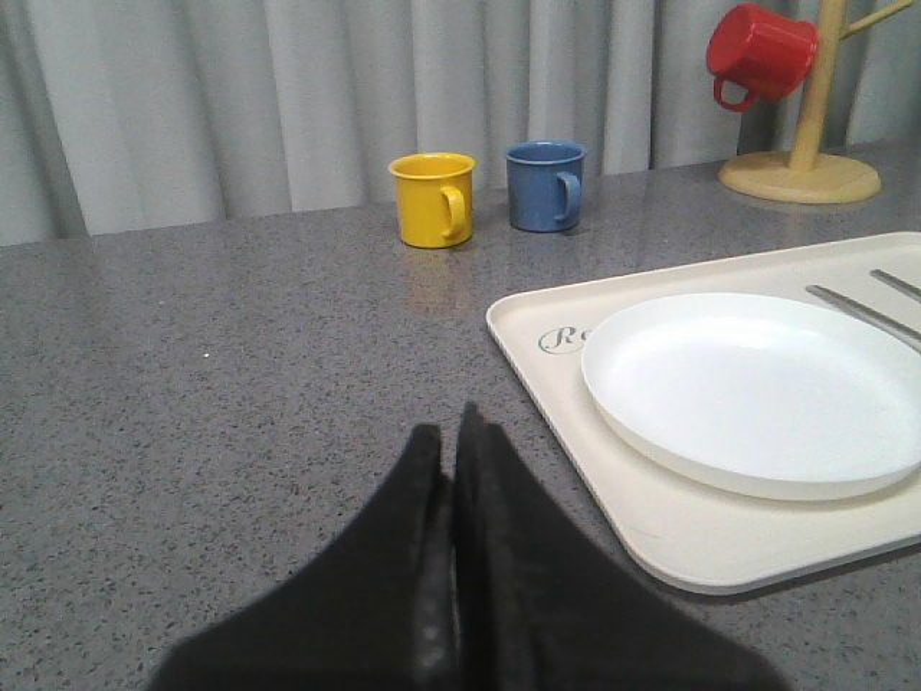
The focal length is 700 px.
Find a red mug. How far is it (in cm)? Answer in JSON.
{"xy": [763, 51], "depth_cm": 63.8}
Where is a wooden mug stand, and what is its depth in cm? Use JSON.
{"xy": [803, 176], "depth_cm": 72.6}
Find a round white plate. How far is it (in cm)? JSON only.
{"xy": [756, 395], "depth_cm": 40.1}
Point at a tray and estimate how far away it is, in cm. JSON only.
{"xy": [711, 540], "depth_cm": 30.9}
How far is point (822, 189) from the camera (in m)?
0.69
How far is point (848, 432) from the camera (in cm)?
36.6
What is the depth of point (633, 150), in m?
0.80
